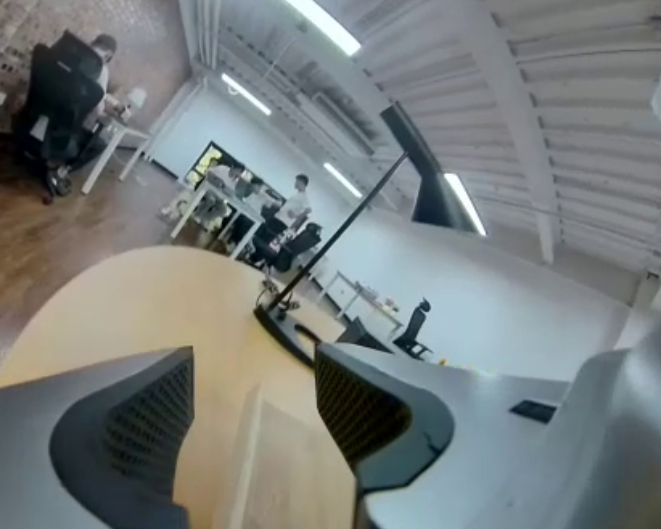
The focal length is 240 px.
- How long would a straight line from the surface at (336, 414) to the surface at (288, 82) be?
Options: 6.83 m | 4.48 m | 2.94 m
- 4.48 m
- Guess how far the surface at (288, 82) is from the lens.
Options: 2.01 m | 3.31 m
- 3.31 m
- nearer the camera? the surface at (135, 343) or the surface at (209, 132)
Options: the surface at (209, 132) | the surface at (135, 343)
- the surface at (135, 343)
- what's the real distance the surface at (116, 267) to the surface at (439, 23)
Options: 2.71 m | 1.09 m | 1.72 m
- 2.71 m
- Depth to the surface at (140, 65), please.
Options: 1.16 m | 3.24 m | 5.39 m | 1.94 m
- 1.94 m
